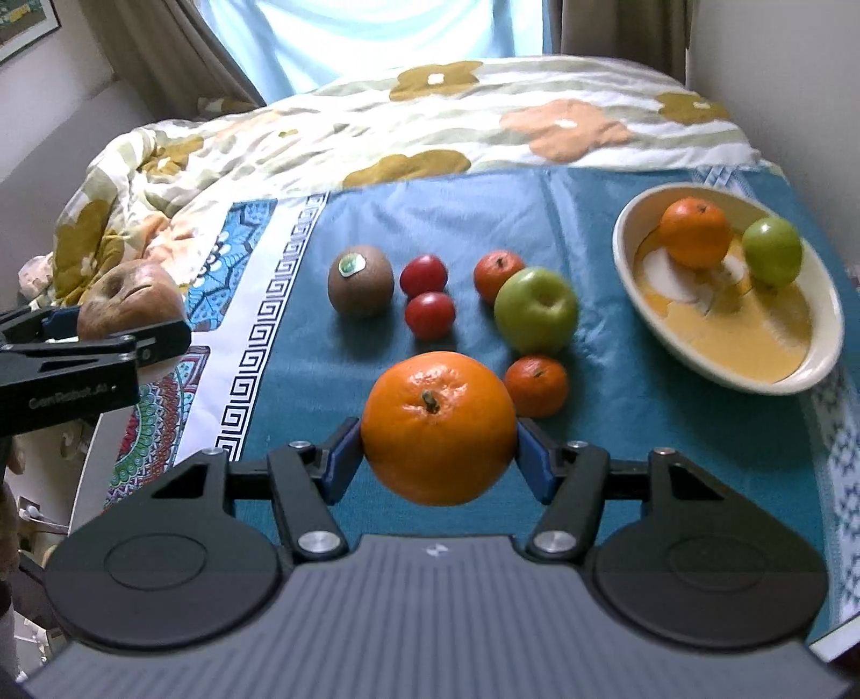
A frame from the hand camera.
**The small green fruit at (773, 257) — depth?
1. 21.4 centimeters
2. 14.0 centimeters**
1. 21.4 centimeters

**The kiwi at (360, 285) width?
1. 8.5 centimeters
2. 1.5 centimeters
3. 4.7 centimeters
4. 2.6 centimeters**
3. 4.7 centimeters

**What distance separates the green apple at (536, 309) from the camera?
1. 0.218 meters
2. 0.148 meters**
1. 0.218 meters

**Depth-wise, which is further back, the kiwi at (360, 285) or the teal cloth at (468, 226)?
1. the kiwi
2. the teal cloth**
2. the teal cloth

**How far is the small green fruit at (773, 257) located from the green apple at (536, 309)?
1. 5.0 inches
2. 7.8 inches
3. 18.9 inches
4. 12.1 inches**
2. 7.8 inches

